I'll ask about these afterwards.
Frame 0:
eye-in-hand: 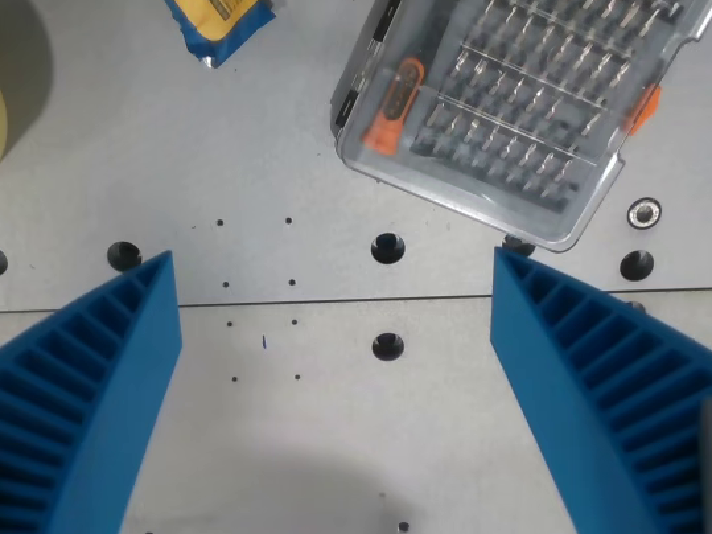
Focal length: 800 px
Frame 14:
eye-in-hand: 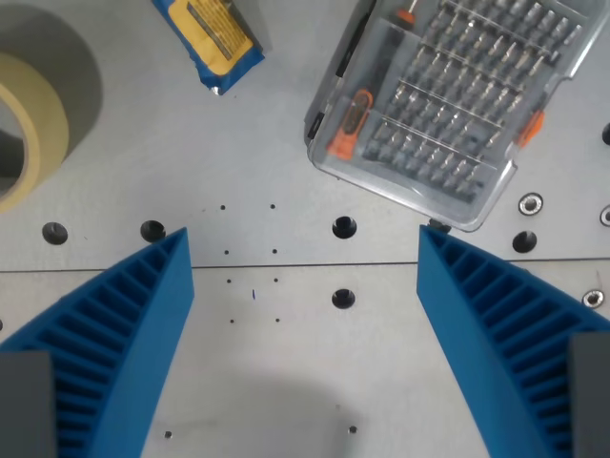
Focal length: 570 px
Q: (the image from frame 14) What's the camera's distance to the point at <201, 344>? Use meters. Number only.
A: 0.463
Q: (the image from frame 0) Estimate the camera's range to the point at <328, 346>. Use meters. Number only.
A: 0.449
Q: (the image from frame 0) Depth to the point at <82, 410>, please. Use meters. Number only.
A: 0.111
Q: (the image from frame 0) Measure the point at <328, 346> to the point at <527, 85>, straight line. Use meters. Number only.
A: 0.178
